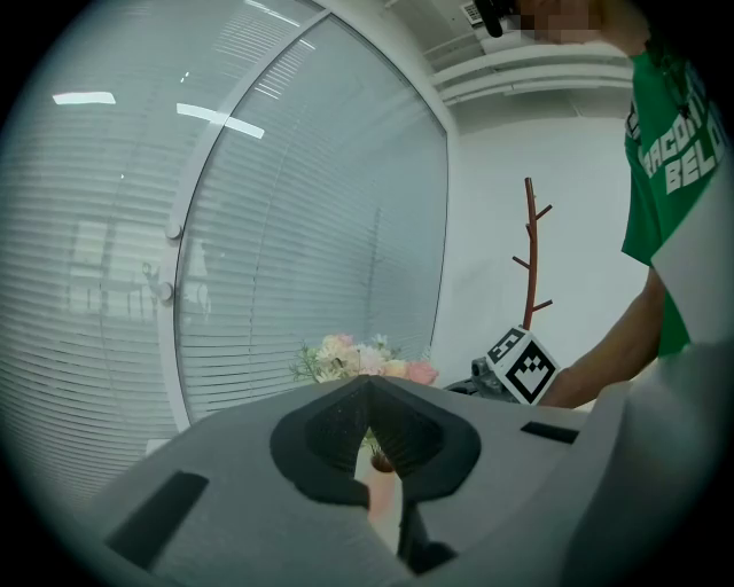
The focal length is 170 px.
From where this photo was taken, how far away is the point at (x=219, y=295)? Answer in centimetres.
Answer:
28.9 centimetres
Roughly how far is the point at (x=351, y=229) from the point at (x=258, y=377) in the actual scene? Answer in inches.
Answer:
18.8 inches
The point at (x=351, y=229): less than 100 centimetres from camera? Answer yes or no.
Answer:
yes
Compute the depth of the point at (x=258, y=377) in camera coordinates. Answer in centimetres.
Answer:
35.2 centimetres
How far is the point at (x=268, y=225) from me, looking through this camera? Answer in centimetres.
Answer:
34.6 centimetres
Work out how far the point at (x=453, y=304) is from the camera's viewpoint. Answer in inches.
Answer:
37.5 inches
